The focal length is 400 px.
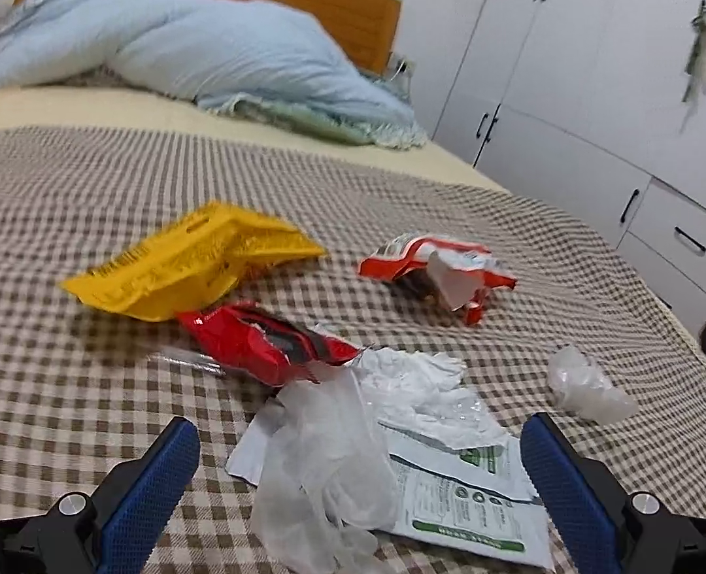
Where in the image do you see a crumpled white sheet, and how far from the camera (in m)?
(416,385), 0.235 m

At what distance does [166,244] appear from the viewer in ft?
0.77

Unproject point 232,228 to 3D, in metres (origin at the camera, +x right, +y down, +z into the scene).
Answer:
(-0.080, -0.039, 0.259)

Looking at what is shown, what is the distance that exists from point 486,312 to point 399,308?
102 millimetres

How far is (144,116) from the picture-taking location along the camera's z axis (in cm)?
67.1

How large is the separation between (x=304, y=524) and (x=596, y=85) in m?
1.56

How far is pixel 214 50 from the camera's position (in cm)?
80.3

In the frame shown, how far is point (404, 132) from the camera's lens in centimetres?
101.4

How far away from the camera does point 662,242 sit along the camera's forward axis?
0.93m

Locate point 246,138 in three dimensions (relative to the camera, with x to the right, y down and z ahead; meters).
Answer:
(-0.197, -0.278, 0.697)

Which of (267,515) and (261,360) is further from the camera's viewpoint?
(261,360)

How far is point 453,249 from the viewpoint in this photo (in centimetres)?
34.9

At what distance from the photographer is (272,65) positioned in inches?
31.67

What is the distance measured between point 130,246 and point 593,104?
1.48 m

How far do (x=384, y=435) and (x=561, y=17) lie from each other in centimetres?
179.3

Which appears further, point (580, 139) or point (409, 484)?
point (580, 139)

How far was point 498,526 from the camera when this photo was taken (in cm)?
16.5

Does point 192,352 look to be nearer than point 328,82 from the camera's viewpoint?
Yes
